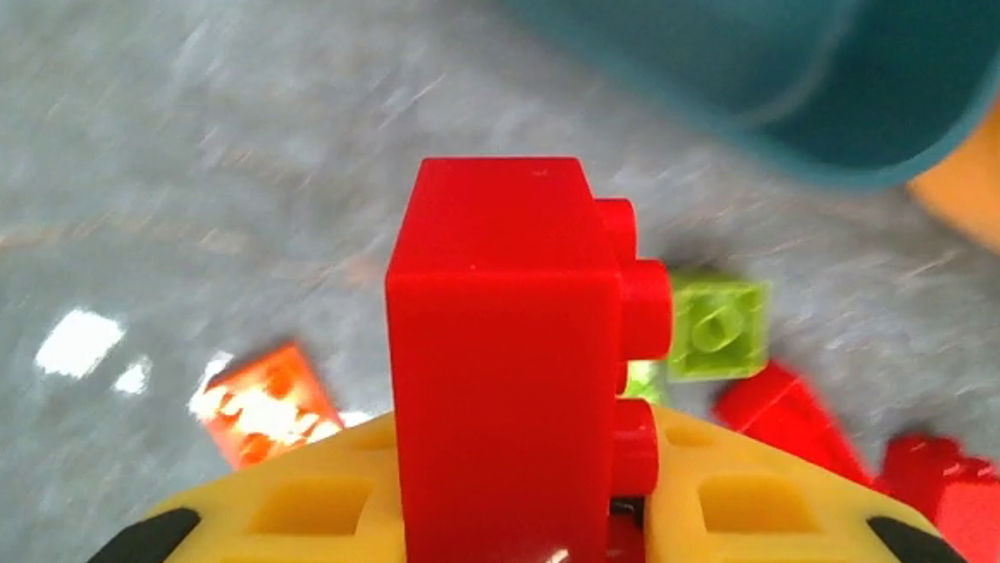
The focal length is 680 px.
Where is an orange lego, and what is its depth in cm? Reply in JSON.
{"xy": [262, 410], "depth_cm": 21.4}
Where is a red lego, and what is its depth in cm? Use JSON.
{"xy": [959, 489], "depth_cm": 24.6}
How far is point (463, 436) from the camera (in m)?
0.06
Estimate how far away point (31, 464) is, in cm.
20.7
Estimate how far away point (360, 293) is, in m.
0.22
